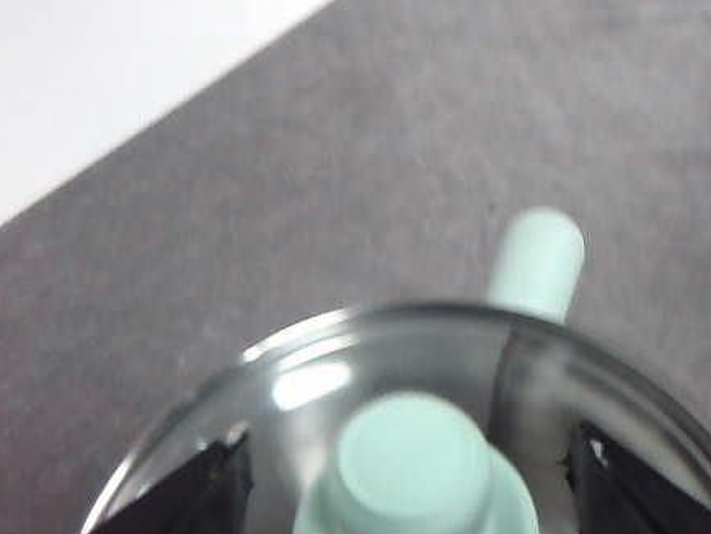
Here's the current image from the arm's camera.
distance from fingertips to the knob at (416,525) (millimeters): 17
